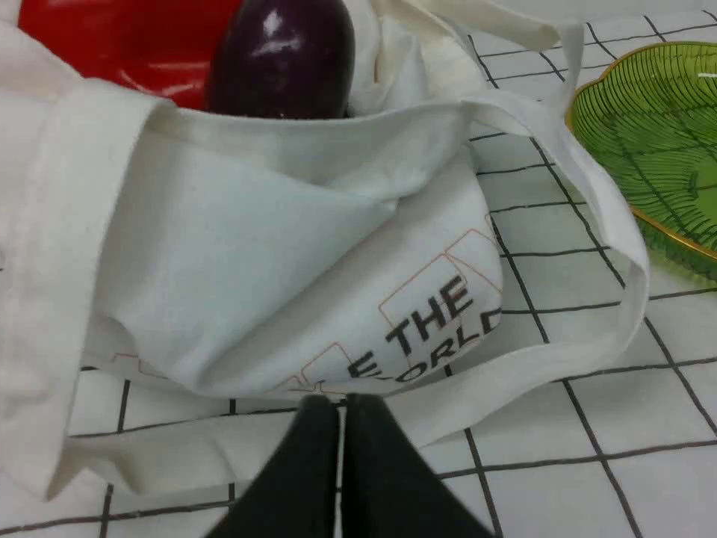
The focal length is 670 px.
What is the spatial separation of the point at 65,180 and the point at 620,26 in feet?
1.622

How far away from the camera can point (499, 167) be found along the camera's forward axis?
1.342 feet

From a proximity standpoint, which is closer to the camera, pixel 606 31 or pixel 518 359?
pixel 518 359

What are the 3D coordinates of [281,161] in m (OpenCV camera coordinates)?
(-0.022, -0.032, 0.197)

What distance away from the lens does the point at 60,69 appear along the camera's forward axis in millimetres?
196

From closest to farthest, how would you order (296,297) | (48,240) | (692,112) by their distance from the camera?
(48,240) < (296,297) < (692,112)

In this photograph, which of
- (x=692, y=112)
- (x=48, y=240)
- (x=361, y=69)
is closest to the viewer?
(x=48, y=240)

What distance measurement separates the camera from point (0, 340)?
0.570ft

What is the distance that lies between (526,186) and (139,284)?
0.267 metres

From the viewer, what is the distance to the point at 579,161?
226 mm

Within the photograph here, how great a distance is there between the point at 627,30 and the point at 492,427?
39.4cm

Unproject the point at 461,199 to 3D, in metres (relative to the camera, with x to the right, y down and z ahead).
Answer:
(0.036, -0.024, 0.238)

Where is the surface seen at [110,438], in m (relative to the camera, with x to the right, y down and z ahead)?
(-0.097, 0.066, 0.260)

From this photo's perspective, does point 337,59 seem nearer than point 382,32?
Yes

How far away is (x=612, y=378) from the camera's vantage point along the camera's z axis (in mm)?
287

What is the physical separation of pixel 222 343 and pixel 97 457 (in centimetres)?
7.0

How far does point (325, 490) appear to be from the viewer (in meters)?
0.086

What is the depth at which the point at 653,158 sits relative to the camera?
40.1cm

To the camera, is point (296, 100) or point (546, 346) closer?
point (296, 100)

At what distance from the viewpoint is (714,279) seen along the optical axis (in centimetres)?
31.2

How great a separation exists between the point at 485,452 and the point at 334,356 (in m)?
0.082

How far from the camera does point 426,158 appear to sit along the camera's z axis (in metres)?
0.226

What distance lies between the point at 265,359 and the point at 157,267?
4.8 centimetres
